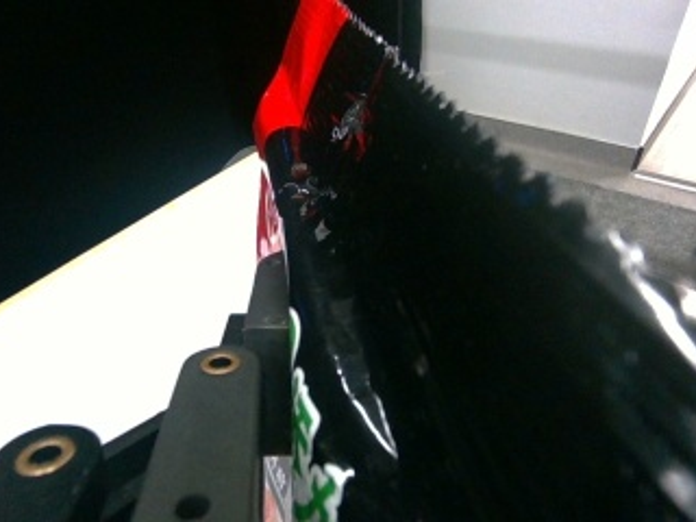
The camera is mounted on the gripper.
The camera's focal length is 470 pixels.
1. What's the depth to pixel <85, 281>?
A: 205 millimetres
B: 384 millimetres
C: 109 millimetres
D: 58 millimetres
B
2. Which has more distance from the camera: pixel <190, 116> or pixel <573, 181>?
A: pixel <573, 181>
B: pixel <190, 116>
A
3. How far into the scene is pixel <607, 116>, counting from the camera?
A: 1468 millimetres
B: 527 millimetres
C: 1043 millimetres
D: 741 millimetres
A
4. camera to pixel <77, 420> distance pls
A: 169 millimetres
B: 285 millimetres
B
